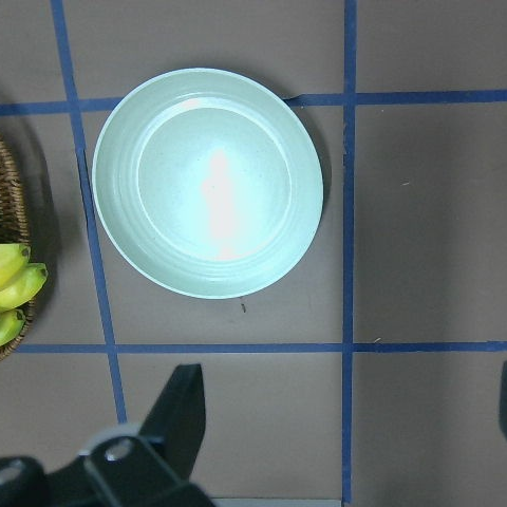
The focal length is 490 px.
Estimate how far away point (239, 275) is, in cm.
45.3
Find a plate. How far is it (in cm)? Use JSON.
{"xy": [207, 185], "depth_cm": 43.7}
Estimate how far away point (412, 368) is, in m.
0.498
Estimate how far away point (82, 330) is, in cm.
49.3
